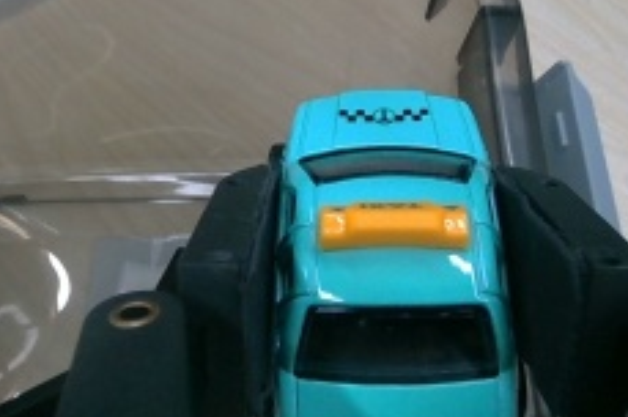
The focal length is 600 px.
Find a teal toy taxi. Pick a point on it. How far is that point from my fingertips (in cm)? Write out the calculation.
Where the fingertips would meet: pixel (380, 207), depth ~ 11.2 cm
Teal toy taxi: pixel (396, 352), depth ~ 7.9 cm
Ahead = object depth - fingertip depth = 7.9 - 11.2 = -3.3 cm
Right of the fingertips ~ -0.1 cm
Down from the fingertips ~ 1.7 cm
Total distance = sqrt(ahead**2 + right**2 + down**2) = sqrt((-3.3)**2 + (-0.1)**2 + 1.7**2) = 3.7 cm
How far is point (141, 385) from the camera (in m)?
0.06
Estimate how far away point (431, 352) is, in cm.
7.9
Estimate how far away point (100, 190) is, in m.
0.26
